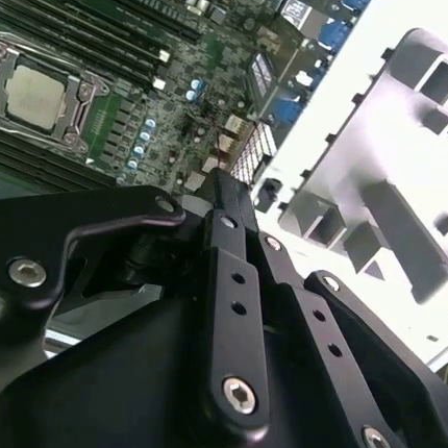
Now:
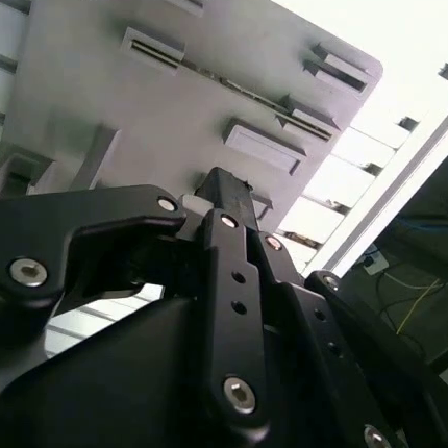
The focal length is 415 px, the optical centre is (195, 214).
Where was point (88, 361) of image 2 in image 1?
on the gripper
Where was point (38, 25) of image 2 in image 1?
[364, 111]
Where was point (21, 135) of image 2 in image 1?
[319, 187]
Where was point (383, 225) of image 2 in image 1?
out of view
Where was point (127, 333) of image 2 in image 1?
on the gripper
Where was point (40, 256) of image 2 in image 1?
on the gripper
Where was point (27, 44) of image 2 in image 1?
[351, 124]
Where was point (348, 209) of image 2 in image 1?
out of view
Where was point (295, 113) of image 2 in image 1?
out of view
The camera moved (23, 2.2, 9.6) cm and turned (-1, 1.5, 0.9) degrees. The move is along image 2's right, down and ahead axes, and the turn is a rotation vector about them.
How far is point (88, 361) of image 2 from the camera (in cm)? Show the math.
In image 1: it moves with the camera, so can't triangulate
Depth by eye ≈ 6.8 cm
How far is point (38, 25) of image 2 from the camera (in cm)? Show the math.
In image 1: (364, 111)
Lens distortion: small
With the camera's turn undone = (364, 111) rotated by (1, -1.5, -0.9) degrees = (351, 102)
Shift in x = 351 − 38 = 313 px
Pixels from centre = 351 − 195 = 156 px
Depth = (focal length × move right − pixels from centre × move ahead) ÷ shift = (415 × 23 − 156 × 9.6) ÷ 313 = (9545 − 1497.6) ÷ 313 = 8047.4 ÷ 313 = 25.7 cm
